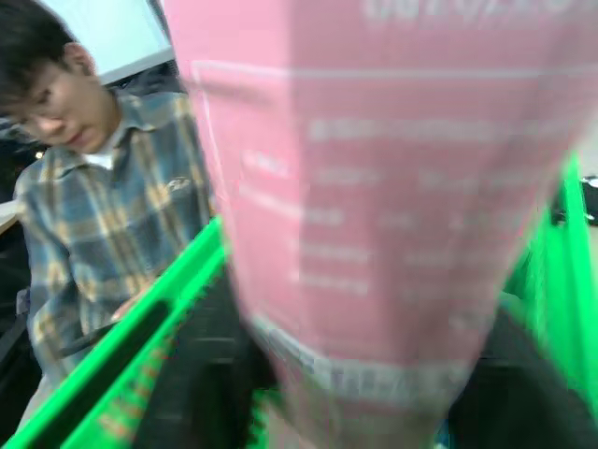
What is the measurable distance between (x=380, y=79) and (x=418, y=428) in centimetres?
6.0

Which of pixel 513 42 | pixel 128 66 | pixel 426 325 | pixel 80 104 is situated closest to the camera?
pixel 513 42

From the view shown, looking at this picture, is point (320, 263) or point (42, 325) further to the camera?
point (42, 325)

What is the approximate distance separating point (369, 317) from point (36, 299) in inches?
34.59

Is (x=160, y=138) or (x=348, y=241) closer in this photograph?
(x=348, y=241)

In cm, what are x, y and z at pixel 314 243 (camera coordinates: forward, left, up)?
(6.0, -0.2, -0.3)

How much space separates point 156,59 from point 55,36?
33.1 cm

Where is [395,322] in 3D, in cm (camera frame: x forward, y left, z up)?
(6.4, -1.7, -1.7)

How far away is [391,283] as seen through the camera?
6.1 cm

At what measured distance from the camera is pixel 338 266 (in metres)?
0.061

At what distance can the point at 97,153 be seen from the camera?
719 mm

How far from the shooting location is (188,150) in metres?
0.732

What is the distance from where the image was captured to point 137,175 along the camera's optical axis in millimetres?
727

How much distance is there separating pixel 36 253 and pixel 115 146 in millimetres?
273

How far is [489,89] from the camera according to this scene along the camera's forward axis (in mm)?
47

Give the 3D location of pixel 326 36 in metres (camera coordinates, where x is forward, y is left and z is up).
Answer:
(0.046, -0.003, 0.024)

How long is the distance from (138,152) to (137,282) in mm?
262

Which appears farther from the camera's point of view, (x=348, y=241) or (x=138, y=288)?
(x=138, y=288)

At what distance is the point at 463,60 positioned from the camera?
4.6 centimetres

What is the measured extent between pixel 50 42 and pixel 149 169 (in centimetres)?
25.9

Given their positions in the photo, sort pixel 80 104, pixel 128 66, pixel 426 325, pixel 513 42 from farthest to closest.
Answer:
1. pixel 128 66
2. pixel 80 104
3. pixel 426 325
4. pixel 513 42

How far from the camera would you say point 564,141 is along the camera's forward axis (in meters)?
0.053

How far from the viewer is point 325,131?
0.169ft
